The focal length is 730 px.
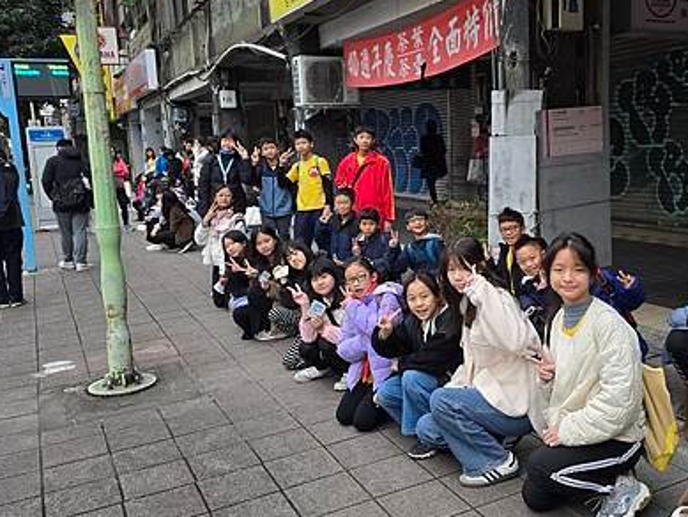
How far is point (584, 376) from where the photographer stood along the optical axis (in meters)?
3.02

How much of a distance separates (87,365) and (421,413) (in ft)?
11.0

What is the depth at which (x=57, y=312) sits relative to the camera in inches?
328

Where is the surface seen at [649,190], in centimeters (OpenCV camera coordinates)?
(442, -98, 1017)

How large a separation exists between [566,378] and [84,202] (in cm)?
890

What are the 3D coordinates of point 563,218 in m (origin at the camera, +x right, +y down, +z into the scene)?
(1.82, -0.33, 5.90)

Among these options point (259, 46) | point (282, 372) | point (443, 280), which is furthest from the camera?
point (259, 46)

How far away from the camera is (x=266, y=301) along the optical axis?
6442mm

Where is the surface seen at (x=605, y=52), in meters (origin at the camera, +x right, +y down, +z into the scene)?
(2.15, -1.70, 5.81)

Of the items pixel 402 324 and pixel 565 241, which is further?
pixel 402 324

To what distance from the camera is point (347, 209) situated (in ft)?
22.2

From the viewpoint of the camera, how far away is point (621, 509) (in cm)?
306

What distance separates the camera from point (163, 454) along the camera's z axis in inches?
169

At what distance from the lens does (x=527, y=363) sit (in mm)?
3467

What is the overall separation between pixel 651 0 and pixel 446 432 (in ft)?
13.7

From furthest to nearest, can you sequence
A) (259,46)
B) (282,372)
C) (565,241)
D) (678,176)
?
(259,46) → (678,176) → (282,372) → (565,241)

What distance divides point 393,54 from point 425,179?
5439 mm

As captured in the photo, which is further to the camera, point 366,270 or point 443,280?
point 366,270

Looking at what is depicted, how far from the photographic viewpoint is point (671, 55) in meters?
9.52

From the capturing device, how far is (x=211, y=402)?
5.08 meters

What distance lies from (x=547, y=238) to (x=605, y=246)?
2.31ft

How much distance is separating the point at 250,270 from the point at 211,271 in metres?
2.95

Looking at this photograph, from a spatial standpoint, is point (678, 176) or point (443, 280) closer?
point (443, 280)
